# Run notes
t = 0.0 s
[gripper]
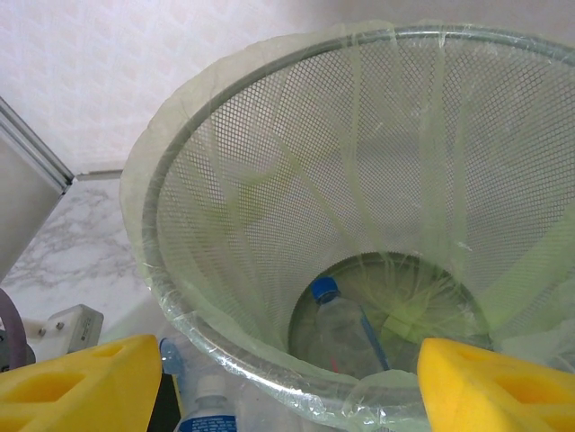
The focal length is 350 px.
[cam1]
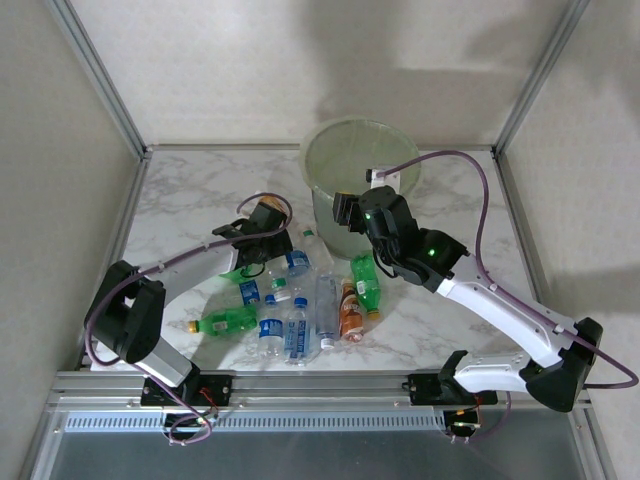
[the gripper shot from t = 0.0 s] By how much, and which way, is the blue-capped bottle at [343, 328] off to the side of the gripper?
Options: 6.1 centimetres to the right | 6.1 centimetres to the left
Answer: 6.1 centimetres to the right
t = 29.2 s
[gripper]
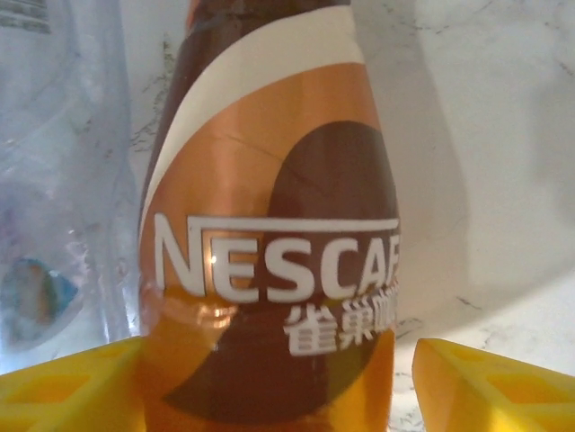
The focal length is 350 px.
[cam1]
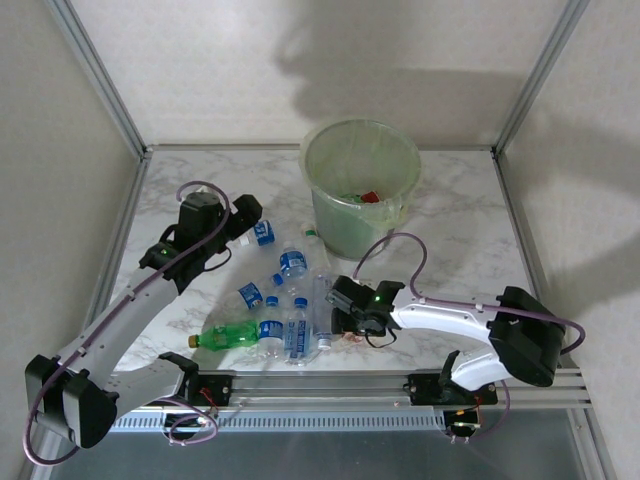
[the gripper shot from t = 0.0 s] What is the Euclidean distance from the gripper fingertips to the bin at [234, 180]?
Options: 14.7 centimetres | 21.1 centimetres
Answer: 21.1 centimetres
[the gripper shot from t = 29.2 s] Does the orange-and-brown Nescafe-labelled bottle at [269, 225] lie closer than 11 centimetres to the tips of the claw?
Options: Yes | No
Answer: Yes
